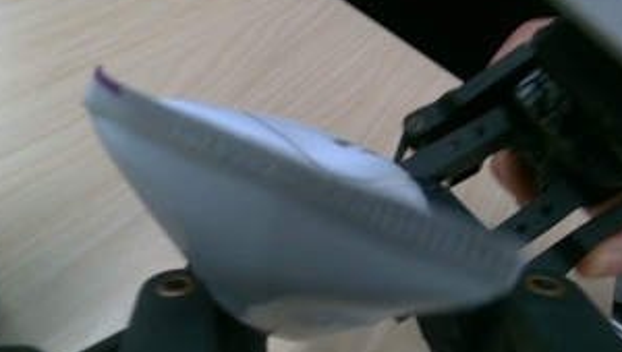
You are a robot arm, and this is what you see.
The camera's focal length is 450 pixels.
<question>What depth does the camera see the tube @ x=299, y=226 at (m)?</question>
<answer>roughly 0.063 meters</answer>
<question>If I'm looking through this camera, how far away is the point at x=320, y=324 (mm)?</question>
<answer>roughly 77 millimeters</answer>
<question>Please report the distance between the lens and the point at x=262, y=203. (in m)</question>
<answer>roughly 0.061 meters</answer>
